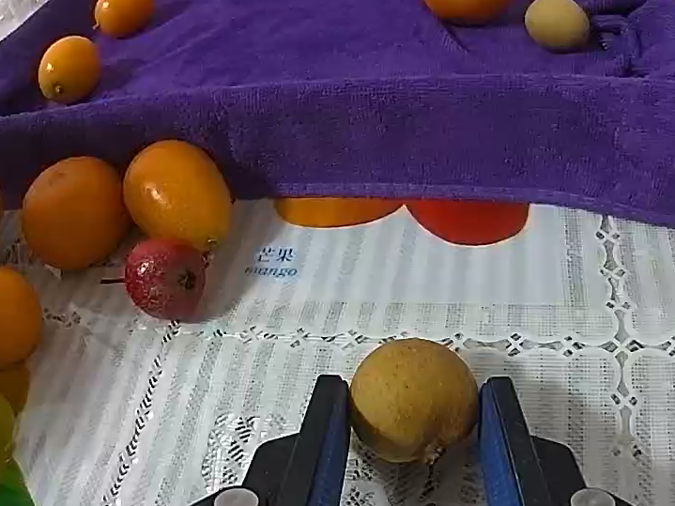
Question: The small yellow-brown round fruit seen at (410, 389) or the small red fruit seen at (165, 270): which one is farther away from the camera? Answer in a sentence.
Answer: The small red fruit is the farther one.

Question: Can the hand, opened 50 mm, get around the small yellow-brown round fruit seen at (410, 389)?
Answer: Yes

